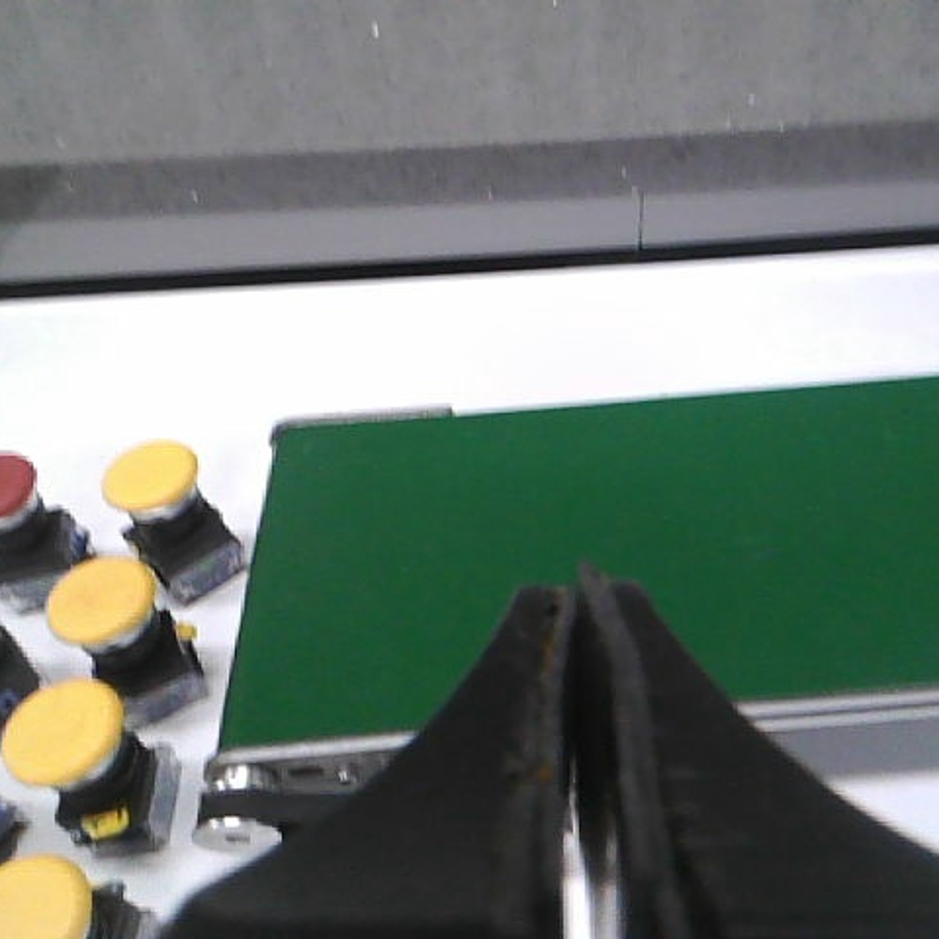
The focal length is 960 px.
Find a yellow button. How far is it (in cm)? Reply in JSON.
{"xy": [63, 732], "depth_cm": 31.9}
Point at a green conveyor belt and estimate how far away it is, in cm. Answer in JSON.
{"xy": [910, 533], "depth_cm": 37.2}
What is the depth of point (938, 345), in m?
0.543
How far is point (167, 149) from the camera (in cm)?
55.7
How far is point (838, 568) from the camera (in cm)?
36.2
